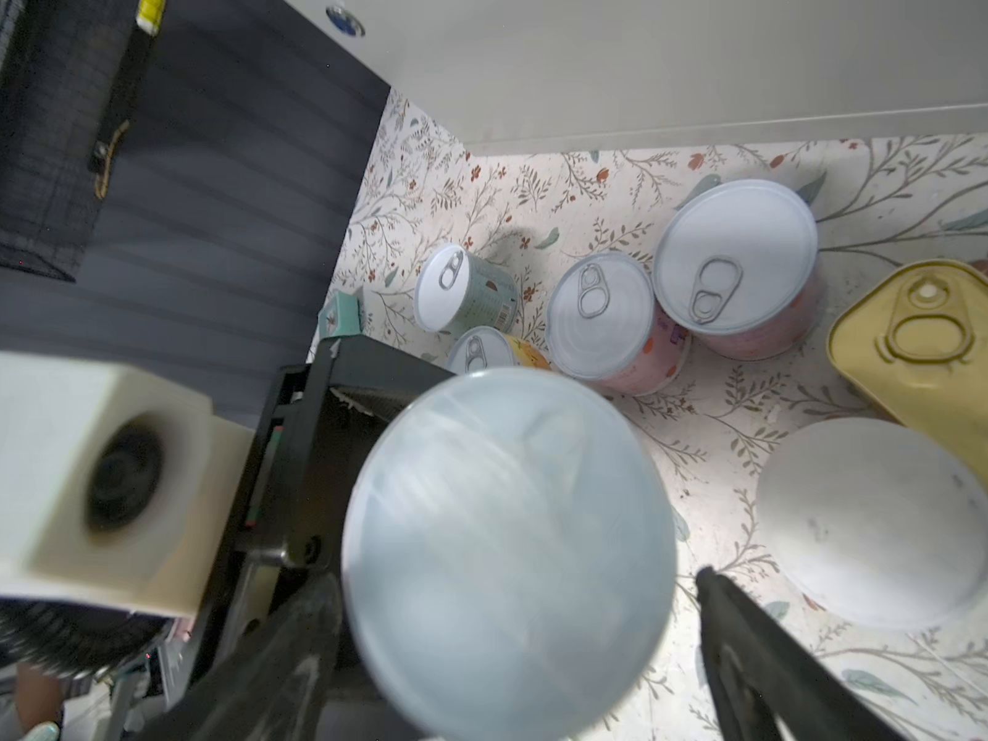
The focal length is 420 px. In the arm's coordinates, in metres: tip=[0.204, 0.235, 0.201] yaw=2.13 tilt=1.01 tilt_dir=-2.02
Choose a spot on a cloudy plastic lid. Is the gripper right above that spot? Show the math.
Cloudy plastic lid: pixel (507, 545)
Where the gripper would land: (516, 598)
Error right in the picture: about 0.001 m
Error up in the picture: about 0.011 m
Picture right, in the arm's axes = (cos(yaw), sin(yaw)) = (cos(2.13), sin(2.13)) = (-0.531, 0.848)
Picture up, in the arm's axes = (-sin(yaw), cos(yaw)) = (-0.848, -0.531)
Move = error right * picture right + error up * picture up = 0.001 * (-0.531, 0.848) + 0.011 * (-0.848, -0.531) = (-0.010, -0.005) m
Goal = tip + move = (0.204, 0.235) + (-0.010, -0.005) = (0.194, 0.230) m
Distance to move = sqrt((-0.010)^2 + (-0.005)^2) = 0.011 m
Lined up (within 0.02 m)? 0.011 < 0.02, so yes
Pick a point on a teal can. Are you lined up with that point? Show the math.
Teal can: pixel (463, 289)
Where the gripper would land: (516, 598)
Error right in the picture: about -0.161 m
Error up in the picture: about 0.178 m
Picture right, in the arm's axes = (cos(yaw), sin(yaw)) = (cos(2.13), sin(2.13)) = (-0.531, 0.848)
Picture up, in the arm's axes = (-sin(yaw), cos(yaw)) = (-0.848, -0.531)
Move = error right * picture right + error up * picture up = -0.161 * (-0.531, 0.848) + 0.178 * (-0.848, -0.531) = (-0.065, -0.231) m
Goal = tip + move = (0.204, 0.235) + (-0.065, -0.231) = (0.139, 0.004) m
Distance to move = sqrt((-0.065)^2 + (-0.231)^2) = 0.240 m
Lined up (within 0.02 m)? 0.240 >= 0.02, so no
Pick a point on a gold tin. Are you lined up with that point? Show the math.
Gold tin: pixel (977, 385)
Where the gripper would land: (516, 598)
Error right in the picture: about 0.103 m
Error up in the picture: about 0.057 m
Picture right, in the arm's axes = (cos(yaw), sin(yaw)) = (cos(2.13), sin(2.13)) = (-0.531, 0.848)
Picture up, in the arm's axes = (-sin(yaw), cos(yaw)) = (-0.848, -0.531)
Move = error right * picture right + error up * picture up = 0.103 * (-0.531, 0.848) + 0.057 * (-0.848, -0.531) = (-0.103, 0.057) m
Goal = tip + move = (0.204, 0.235) + (-0.103, 0.057) = (0.101, 0.292) m
Distance to move = sqrt((-0.103)^2 + 0.057^2) = 0.118 m
Lined up (within 0.02 m)? 0.118 >= 0.02, so no
